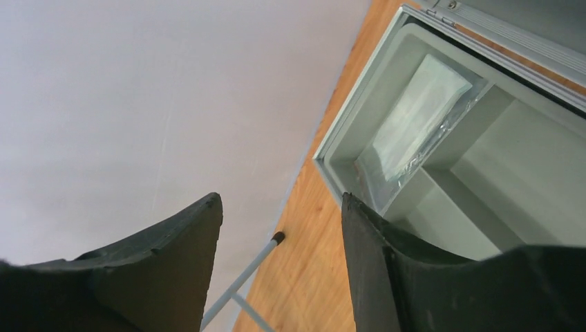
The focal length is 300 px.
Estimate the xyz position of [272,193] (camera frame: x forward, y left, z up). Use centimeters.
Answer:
(55.4, 3.2, -5.4)

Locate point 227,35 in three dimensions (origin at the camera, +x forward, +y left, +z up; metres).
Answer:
(0.364, 0.077, 0.159)

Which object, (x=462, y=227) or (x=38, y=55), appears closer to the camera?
(x=462, y=227)

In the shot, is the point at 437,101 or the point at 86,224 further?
the point at 86,224

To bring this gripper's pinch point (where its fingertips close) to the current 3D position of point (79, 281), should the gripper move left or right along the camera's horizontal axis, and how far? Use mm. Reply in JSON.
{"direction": "left", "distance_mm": 30}

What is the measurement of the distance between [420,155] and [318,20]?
270 millimetres

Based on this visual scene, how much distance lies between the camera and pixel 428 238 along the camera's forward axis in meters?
0.221

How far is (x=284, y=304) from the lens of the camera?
55.1 cm

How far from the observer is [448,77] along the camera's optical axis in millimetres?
196

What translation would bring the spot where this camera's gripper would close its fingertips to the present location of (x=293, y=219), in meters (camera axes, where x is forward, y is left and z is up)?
(0.398, -0.012, -0.084)

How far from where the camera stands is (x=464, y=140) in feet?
0.636

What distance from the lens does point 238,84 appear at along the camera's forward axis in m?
0.405

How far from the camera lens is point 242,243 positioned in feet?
1.982

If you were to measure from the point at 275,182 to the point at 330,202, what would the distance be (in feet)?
0.405

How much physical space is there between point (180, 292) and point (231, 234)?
0.500 m

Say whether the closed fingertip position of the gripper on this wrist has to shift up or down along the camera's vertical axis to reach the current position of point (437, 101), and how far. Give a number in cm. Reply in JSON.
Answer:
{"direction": "up", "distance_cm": 6.1}

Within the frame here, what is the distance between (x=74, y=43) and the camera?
0.308 meters

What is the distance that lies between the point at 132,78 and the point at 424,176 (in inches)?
13.09

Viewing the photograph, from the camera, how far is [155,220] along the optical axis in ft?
1.575

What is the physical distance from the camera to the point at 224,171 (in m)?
0.482

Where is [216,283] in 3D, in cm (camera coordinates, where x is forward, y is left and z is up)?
(64.6, 16.1, -26.0)

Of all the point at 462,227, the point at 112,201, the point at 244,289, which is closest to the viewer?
the point at 462,227

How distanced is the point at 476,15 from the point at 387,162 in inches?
4.57

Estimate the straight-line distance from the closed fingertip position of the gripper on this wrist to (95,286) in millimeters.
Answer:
100

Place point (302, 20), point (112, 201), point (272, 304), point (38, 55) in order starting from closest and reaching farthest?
1. point (38, 55)
2. point (302, 20)
3. point (112, 201)
4. point (272, 304)

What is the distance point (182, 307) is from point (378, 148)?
0.213 meters

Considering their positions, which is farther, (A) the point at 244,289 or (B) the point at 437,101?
(A) the point at 244,289
